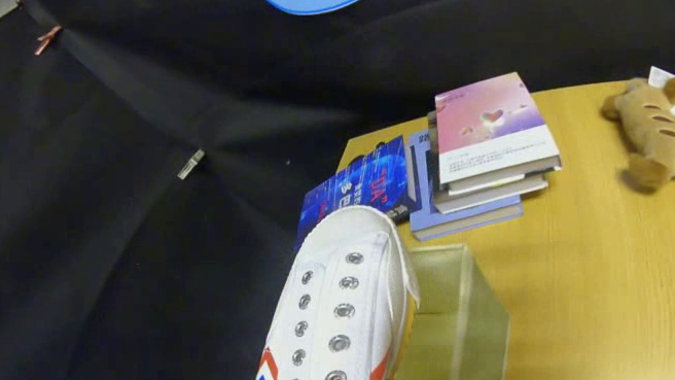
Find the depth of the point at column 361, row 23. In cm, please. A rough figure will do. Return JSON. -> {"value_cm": 59}
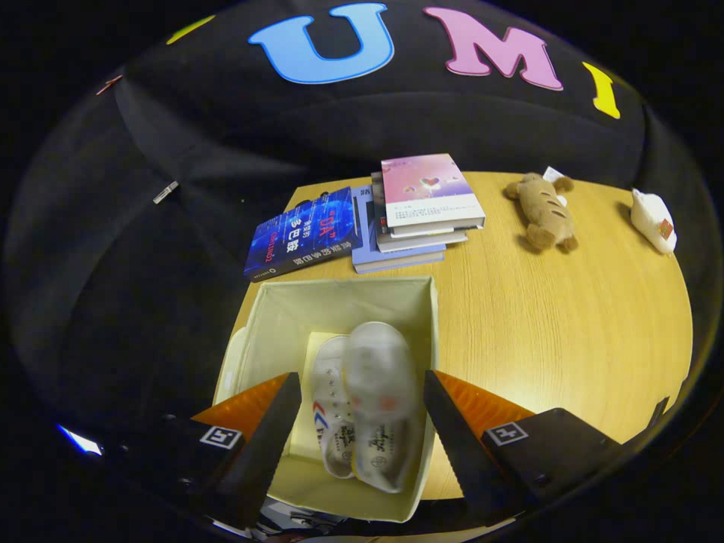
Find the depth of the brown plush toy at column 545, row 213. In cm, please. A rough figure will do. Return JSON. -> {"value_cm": 35}
